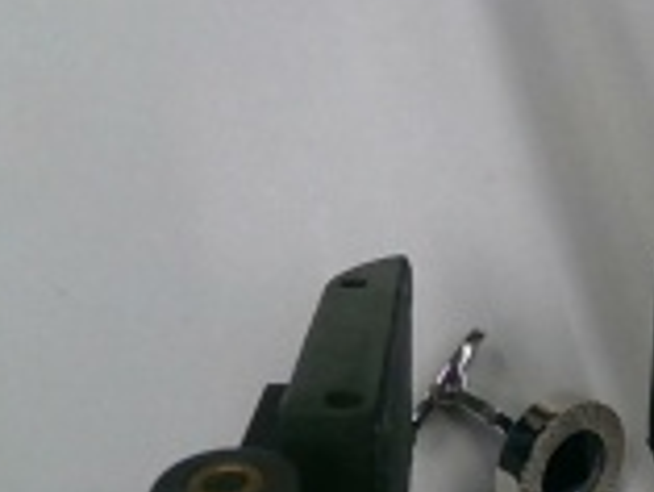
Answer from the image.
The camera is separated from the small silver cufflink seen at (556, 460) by 0.111 m.
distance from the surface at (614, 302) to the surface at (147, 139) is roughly 0.077 m
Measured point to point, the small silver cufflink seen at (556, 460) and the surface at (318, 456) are 0.051 m apart.
